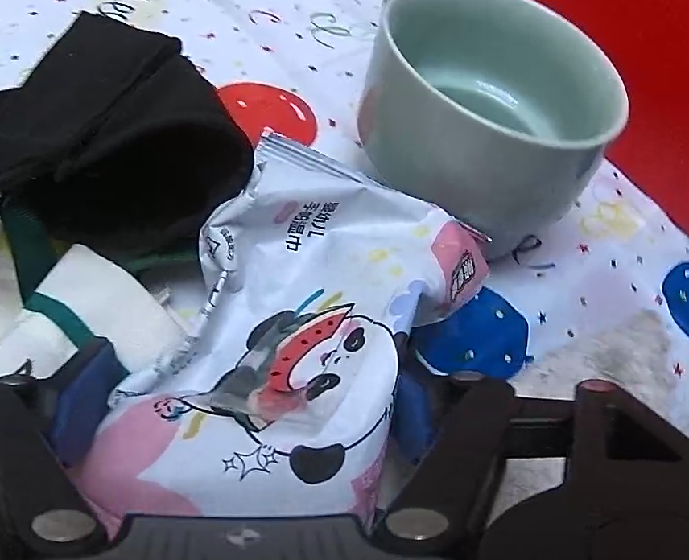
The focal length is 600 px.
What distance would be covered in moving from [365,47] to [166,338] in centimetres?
19.8

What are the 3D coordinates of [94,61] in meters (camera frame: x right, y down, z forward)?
(-0.086, -0.076, 0.187)

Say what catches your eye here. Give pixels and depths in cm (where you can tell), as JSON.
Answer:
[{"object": "towel", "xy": [610, 352], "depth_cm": 20.9}, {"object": "red box", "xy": [626, 47], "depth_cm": 23.9}, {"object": "black face mask", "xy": [103, 119], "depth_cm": 16.4}, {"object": "pale green bowl", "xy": [489, 111]}, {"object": "white snack packet", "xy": [312, 312], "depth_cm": 14.3}, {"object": "green-and-white cloth", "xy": [87, 304], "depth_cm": 15.8}]

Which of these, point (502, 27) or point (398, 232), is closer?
point (398, 232)

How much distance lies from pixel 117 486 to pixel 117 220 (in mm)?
91

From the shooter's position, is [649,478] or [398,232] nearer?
[649,478]

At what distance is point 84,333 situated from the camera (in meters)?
0.153

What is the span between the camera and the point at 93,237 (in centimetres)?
17.1

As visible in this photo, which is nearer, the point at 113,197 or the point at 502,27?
the point at 113,197

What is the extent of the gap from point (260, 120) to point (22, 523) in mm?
210

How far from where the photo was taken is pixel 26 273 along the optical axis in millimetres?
164

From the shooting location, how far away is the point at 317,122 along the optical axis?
251 mm

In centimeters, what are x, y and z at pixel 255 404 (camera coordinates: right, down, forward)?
(-1.9, 2.7, 12.8)

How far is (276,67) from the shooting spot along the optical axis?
26.6 cm

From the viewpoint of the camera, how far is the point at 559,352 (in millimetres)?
208

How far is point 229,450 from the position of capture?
0.382 ft

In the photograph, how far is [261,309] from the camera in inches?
5.82

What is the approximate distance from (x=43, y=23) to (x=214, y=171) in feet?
0.567
